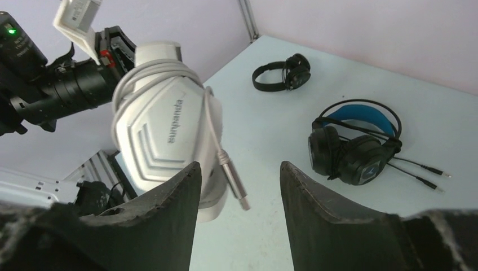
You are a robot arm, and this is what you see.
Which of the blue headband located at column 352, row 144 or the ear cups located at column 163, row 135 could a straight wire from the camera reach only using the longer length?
The blue headband
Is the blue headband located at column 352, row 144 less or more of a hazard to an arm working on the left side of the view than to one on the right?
Less
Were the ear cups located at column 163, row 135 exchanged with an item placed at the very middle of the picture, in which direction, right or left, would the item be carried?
Left
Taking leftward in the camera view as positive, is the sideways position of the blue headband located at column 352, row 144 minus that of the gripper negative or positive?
Negative
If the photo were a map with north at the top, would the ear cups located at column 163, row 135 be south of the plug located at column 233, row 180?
No
